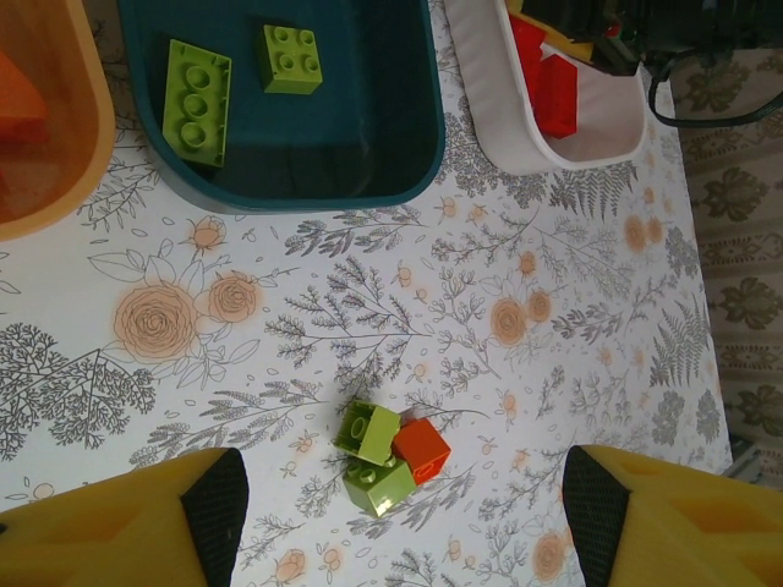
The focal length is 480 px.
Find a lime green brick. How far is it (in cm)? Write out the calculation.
Pixel: (286, 49)
Edges: (259, 59), (318, 59)
Apparent size = 318 - 259 = 59 px
Real size ≈ 3.4 cm
Depth = focal length × real size / apparent size = 480 × 3.4 / 59 = 27.7 cm
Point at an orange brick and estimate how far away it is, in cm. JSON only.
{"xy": [417, 443], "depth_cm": 30.8}
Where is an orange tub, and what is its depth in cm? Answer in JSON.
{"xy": [50, 176], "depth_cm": 22.3}
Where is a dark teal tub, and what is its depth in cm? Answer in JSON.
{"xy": [360, 143], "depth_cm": 32.1}
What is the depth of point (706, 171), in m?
0.618
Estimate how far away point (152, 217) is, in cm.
25.2
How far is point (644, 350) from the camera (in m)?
0.499
